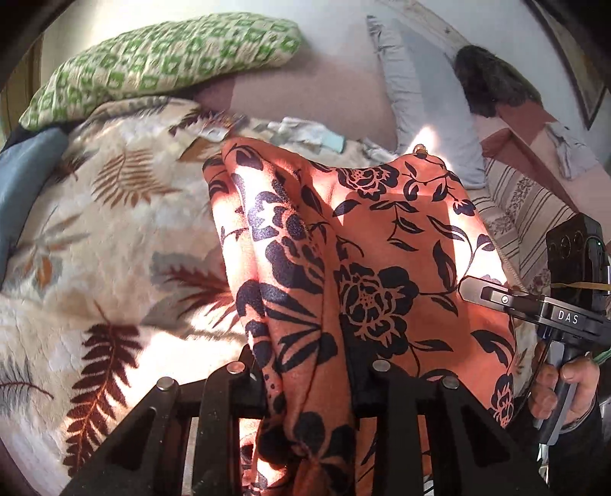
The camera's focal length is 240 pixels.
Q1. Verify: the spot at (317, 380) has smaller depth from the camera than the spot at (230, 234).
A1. Yes

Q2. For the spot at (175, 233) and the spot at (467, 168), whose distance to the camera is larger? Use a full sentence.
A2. Of the spot at (175, 233) and the spot at (467, 168), the one farther from the camera is the spot at (467, 168).

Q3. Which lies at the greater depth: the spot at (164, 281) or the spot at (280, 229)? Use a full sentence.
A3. In this photo, of the spot at (164, 281) and the spot at (280, 229), the more distant one is the spot at (164, 281).

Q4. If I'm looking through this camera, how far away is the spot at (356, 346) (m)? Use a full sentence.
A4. The spot at (356, 346) has a depth from the camera of 0.097m.

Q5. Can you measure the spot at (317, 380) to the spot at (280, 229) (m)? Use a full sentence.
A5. The vector from the spot at (317, 380) to the spot at (280, 229) has a length of 0.067m.

